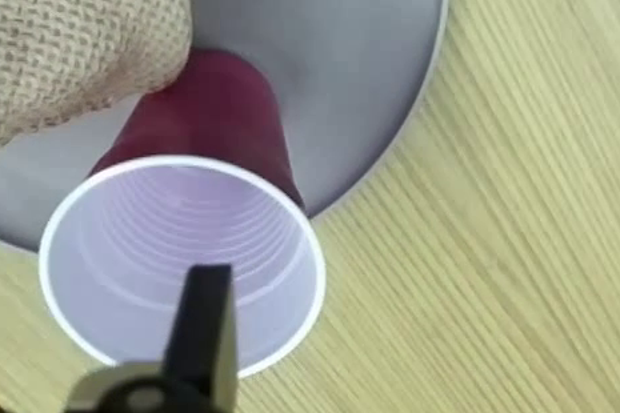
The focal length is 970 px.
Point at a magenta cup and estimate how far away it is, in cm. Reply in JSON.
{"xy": [136, 217], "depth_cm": 37.1}
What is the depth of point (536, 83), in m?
0.411
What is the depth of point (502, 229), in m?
0.448
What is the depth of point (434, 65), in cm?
38.8
